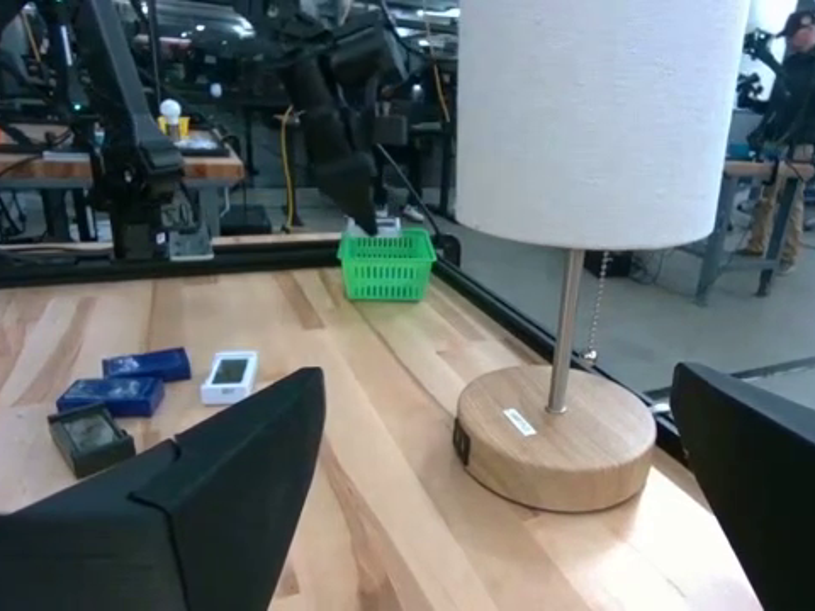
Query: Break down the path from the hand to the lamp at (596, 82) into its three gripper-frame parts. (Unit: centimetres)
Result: 5.3 to the right / 6.3 up / 17.7 forward
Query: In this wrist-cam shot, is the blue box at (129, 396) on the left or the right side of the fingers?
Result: left
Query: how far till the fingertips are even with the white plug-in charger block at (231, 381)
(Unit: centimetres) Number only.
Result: 29.2
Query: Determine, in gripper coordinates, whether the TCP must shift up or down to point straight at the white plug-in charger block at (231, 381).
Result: down
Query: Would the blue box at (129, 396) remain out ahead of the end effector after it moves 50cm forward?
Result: No.
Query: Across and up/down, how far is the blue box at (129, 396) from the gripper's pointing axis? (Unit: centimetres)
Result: 25.1 to the left / 14.8 down
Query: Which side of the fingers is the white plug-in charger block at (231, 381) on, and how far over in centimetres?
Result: 19.0 to the left
